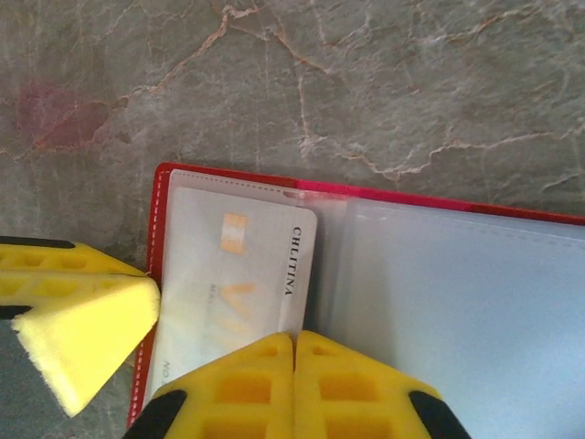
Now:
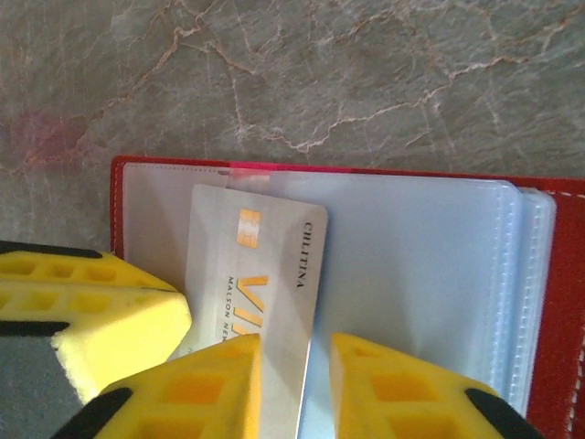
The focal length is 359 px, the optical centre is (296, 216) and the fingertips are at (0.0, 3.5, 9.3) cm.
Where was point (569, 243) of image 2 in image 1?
out of view
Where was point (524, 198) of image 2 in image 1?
out of view
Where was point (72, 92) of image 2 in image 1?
[90, 74]
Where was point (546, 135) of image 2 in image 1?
out of view
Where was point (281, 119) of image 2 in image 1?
[363, 134]
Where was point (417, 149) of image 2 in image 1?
[559, 195]
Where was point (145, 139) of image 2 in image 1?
[179, 139]
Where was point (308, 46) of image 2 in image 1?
[408, 44]
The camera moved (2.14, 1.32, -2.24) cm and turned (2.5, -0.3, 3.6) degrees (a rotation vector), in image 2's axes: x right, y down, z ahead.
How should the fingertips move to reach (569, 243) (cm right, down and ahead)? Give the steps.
Same point in image 1: out of view, so can't triangulate
Estimated depth ~ 7.5 cm
Right of the camera = (x - centre x) * depth / focal length = (569 - 296) * 7.5 / 359 = 5.7 cm
Down from the camera = (y - centre y) * depth / focal length = (243 - 216) * 7.5 / 359 = 0.6 cm
From the fingertips = (right, down, depth) - fingertips = (5.7, 0.6, 7.5) - (0.0, 3.5, 9.3) = (5.7, -2.9, -1.8) cm
Would closing now pinch that exact spot? no
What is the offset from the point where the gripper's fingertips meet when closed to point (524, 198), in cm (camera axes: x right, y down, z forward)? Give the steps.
Same point in image 1: out of view, so can't triangulate
Estimated depth ~ 7.7 cm
Right of the camera = (x - centre x) * depth / focal length = (524 - 296) * 7.7 / 359 = 4.9 cm
Down from the camera = (y - centre y) * depth / focal length = (198 - 216) * 7.7 / 359 = -0.4 cm
From the fingertips = (right, down, depth) - fingertips = (4.9, -0.4, 7.7) - (0.0, 3.5, 9.3) = (4.9, -3.9, -1.6) cm
Would closing now pinch that exact spot? no
